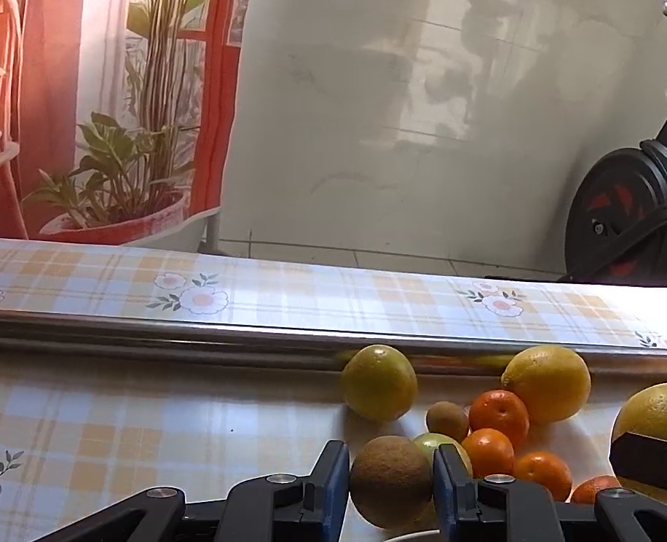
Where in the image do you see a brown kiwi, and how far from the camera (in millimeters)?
[391, 480], 134 millimeters

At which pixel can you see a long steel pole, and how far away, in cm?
(253,336), 35.2 cm

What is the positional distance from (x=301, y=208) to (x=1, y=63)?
0.940 meters

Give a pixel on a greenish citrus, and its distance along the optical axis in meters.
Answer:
(380, 382), 0.318 meters

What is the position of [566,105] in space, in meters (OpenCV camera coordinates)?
(0.659, -0.494, 1.425)

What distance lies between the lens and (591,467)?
324 millimetres

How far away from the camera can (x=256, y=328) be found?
0.357 metres

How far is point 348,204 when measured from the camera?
1.526m

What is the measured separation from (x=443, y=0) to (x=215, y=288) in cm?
114.4

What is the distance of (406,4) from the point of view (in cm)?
125.8

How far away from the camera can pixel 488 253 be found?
5.421 feet

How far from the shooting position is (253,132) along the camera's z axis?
1.378 m

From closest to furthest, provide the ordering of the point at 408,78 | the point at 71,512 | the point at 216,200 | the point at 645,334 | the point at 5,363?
the point at 71,512 → the point at 5,363 → the point at 645,334 → the point at 216,200 → the point at 408,78

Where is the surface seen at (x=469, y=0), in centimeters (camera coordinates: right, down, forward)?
(33.2, -71.2, 126.4)

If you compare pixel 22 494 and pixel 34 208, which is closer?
pixel 22 494

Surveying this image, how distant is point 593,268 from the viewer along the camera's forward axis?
131.1 cm

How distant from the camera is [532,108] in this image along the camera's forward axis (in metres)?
1.429

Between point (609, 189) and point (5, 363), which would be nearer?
point (5, 363)

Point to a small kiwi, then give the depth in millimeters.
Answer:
(447, 418), 321 millimeters

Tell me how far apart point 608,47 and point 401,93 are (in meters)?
0.627

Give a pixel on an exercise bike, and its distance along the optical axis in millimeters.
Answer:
(653, 213), 1100 millimeters

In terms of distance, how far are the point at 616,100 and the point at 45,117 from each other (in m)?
1.465
